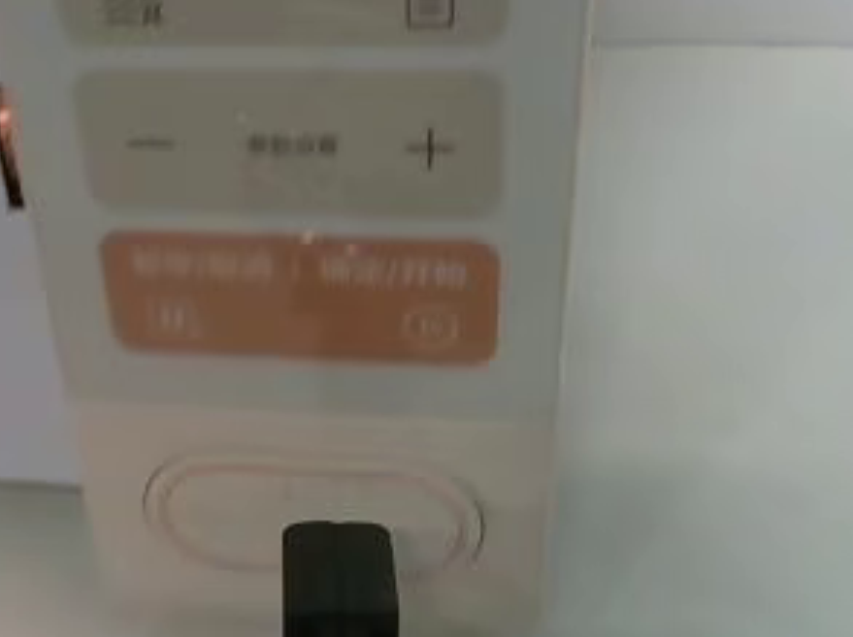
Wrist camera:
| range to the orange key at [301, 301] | 6.7 inches |
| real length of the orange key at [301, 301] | 2.3 inches |
